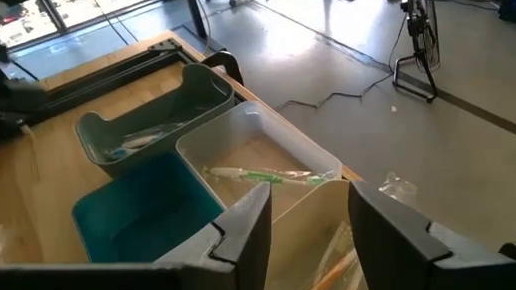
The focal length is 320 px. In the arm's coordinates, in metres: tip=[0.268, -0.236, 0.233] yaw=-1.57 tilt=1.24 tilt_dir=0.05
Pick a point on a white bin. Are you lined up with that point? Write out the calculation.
White bin: at (257, 157)
Going straight down, the gripper lands: below the image
Gap right in the image ≈ -0.082 m
Gap up in the image ≈ 0.260 m
Image right, in the arm's axes = (cos(yaw), sin(yaw)) = (cos(-1.57), sin(-1.57)) = (0.001, -1.000)
Image up, in the arm's axes = (-sin(yaw), cos(yaw)) = (1.000, 0.001)
Move = gap right × image right + gap up × image up = -0.082 × (0.001, -1.000) + 0.260 × (1.000, 0.001) = (0.260, 0.082) m
New position = tip + move = (0.268, -0.236) + (0.260, 0.082) = (0.528, -0.154) m
Length of the move = √(0.260² + 0.082²) = 0.273 m
Lined up (within 0.02 m)? 0.273 ≥ 0.02, so no
